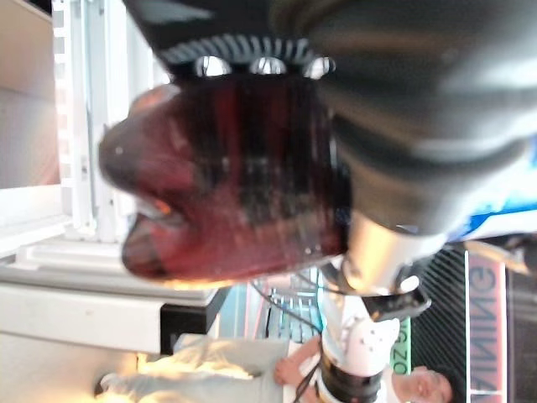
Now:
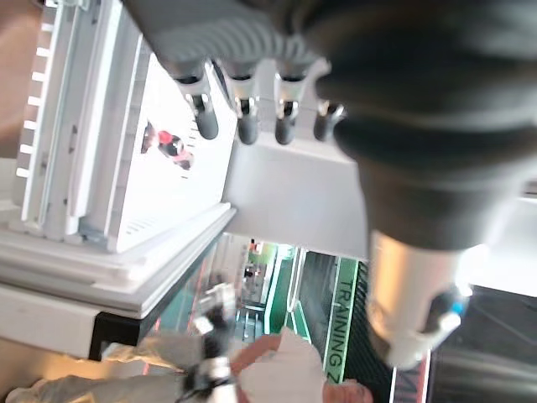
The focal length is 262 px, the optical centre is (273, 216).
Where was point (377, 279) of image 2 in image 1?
on the gripper
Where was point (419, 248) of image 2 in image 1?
on the gripper
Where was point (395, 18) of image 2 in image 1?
on the gripper
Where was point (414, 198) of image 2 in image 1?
on the gripper
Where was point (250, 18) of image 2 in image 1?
moved
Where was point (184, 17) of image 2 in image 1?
moved
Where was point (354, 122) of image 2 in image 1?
on the gripper
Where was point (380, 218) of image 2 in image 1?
on the gripper
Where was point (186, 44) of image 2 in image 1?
on the gripper
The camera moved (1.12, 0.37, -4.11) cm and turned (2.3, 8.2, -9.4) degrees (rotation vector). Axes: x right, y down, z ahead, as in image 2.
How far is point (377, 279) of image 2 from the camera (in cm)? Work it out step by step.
Same point in image 1: it moves with the camera, so can't triangulate
Depth ≈ 8.5 cm
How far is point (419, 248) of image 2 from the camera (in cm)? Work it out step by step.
Same point in image 1: it moves with the camera, so can't triangulate
Depth ≈ 6.9 cm
